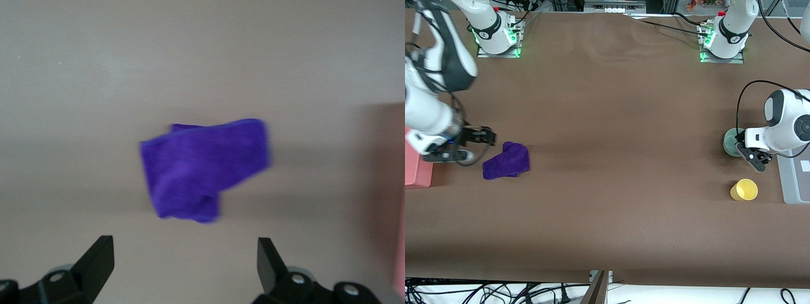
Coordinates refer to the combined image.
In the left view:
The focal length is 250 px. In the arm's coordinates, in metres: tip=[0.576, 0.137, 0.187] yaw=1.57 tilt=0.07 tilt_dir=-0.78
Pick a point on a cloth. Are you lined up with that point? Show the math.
Cloth: at (205, 168)
Where the gripper would land: (200, 176)
Error right in the picture ≈ 0.007 m
Error up in the picture ≈ 0.011 m
Picture right, in the arm's axes = (cos(yaw), sin(yaw)) = (cos(1.57), sin(1.57)) = (0.001, 1.000)
Picture up, in the arm's axes = (-sin(yaw), cos(yaw)) = (-1.000, 0.001)
Move = error right × picture right + error up × picture up = 0.007 × (0.001, 1.000) + 0.011 × (-1.000, 0.001) = (-0.011, 0.007) m
Target = tip + move = (0.576, 0.137) + (-0.011, 0.007) = (0.565, 0.144) m
Length of the move = √((-0.011)² + 0.007²) = 0.013 m
Lined up (within 0.02 m)? 0.013 < 0.02, so yes
